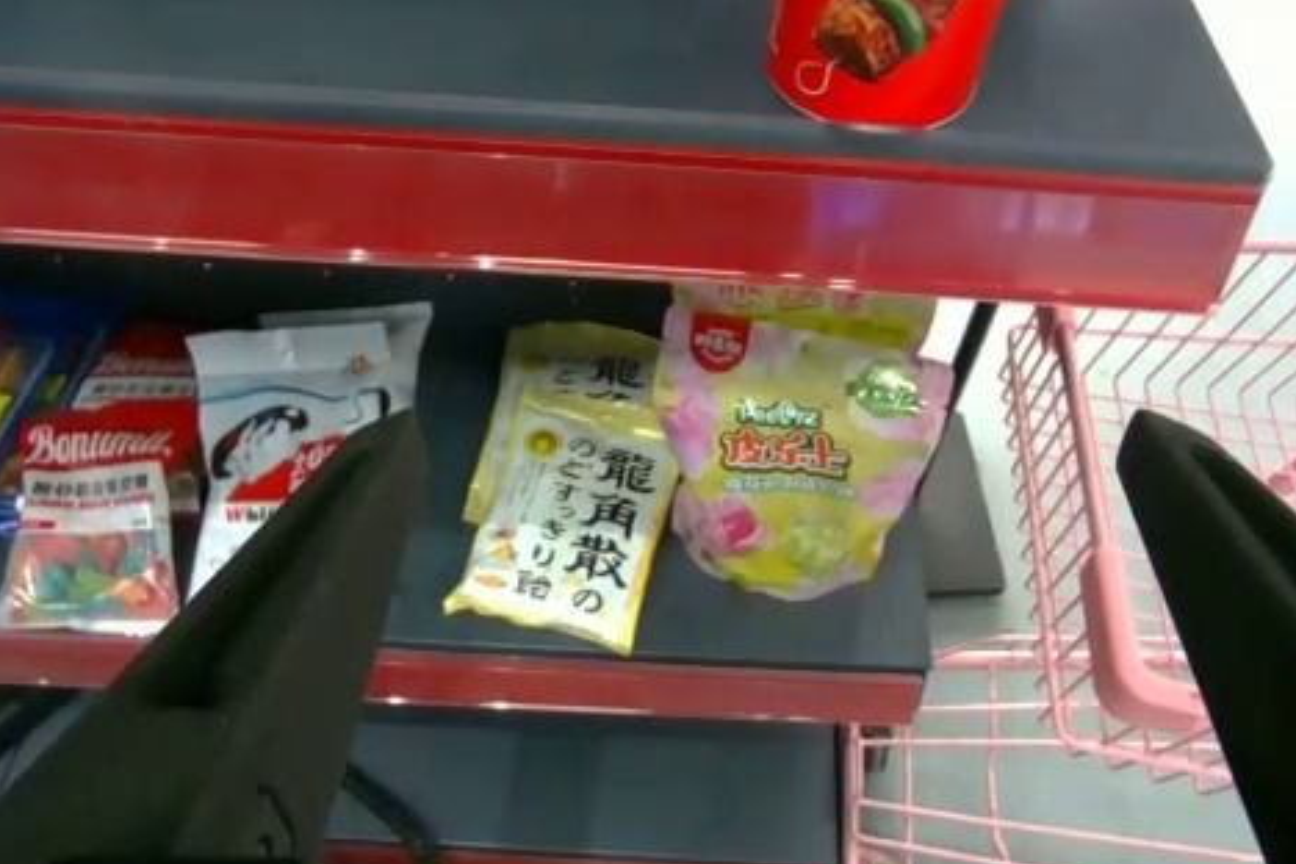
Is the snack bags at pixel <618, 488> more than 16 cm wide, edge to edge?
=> no
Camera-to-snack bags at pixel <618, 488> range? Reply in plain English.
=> Around 64.8 cm.
